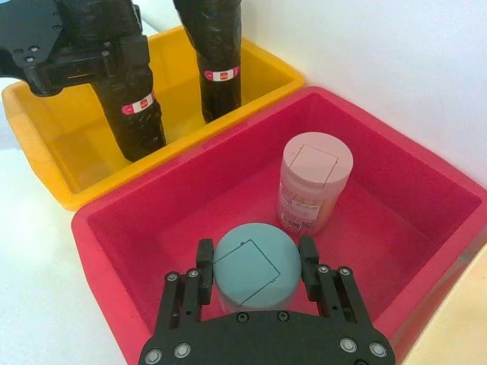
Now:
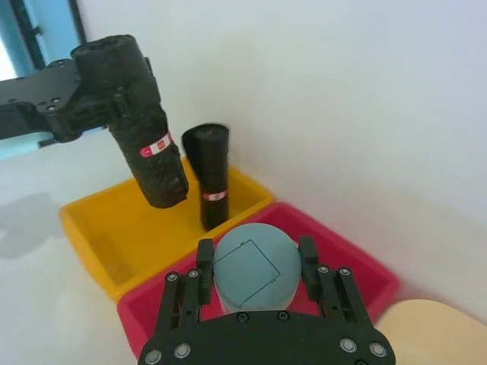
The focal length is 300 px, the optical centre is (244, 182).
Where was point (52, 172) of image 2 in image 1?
hidden
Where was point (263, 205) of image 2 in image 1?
[290, 89]
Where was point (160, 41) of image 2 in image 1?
out of view
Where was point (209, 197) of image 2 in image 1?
[213, 75]
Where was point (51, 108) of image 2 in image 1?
moved
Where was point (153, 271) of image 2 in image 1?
[126, 174]
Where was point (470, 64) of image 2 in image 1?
out of view
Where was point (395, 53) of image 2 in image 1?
out of view
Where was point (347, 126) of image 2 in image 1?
out of view
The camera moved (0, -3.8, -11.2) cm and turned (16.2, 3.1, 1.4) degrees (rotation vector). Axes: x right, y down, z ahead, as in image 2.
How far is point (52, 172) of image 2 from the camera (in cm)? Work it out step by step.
Same point in image 1: hidden, so can't triangulate
Estimated depth ≈ 55.1 cm
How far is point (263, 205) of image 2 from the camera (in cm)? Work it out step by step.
Same point in image 1: (290, 89)
Lens distortion: small
Corrected for the turn = (290, 89) rotated by (-16.2, -3.1, -1.4) degrees = (271, 176)
Disparity in y = 176 − 205 = -29 px
Pixels from centre = 176 − 182 = -6 px
Depth = (focal length × move down − pixels from centre × move ahead) / disparity = (300 × (-3.8) − (-6) × (-11.2)) / (-29) = (-1140 − 67.2) / (-29) = -1207.2 / (-29) = 41.6 cm
